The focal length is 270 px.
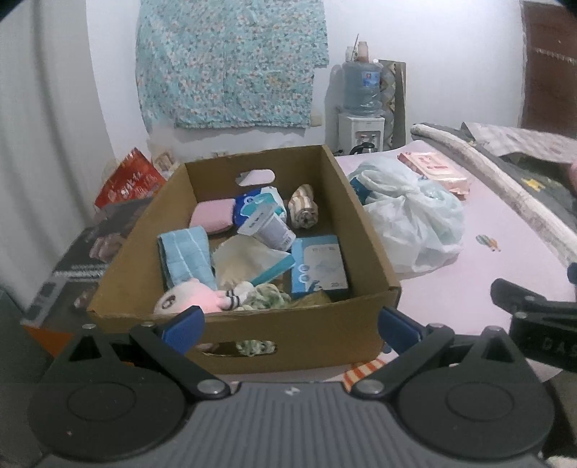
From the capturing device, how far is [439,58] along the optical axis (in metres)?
1.600

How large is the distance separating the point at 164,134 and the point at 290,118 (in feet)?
3.024

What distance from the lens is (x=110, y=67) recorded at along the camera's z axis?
3.528 feet

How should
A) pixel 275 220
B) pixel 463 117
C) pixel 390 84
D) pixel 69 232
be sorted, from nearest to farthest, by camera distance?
pixel 275 220 → pixel 69 232 → pixel 390 84 → pixel 463 117

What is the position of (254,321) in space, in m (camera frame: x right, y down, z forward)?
(-0.032, 0.064, 0.217)

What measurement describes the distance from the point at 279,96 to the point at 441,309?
5.862 feet

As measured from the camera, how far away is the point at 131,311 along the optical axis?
276 mm

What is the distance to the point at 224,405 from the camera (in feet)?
0.172

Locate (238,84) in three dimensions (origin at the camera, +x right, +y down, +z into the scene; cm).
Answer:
(-38.1, -111.9, 162.4)

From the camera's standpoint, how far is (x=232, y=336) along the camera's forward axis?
0.749ft

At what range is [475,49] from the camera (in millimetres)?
1526

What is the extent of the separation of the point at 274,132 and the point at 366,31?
3.530 feet

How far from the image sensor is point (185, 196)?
493mm

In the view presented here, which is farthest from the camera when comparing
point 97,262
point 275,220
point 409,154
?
point 409,154

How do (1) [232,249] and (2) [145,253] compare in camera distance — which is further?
(1) [232,249]

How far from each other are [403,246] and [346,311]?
0.190 metres

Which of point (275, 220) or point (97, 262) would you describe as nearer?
point (275, 220)

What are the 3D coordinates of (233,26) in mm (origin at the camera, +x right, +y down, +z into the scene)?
(-406, -1511, 1375)

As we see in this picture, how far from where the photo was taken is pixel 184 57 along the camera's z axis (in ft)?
4.737

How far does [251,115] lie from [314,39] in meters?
0.730

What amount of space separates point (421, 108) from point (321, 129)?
0.927 metres

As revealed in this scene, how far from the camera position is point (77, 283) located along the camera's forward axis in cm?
45.9

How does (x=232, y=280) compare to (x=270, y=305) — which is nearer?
(x=270, y=305)
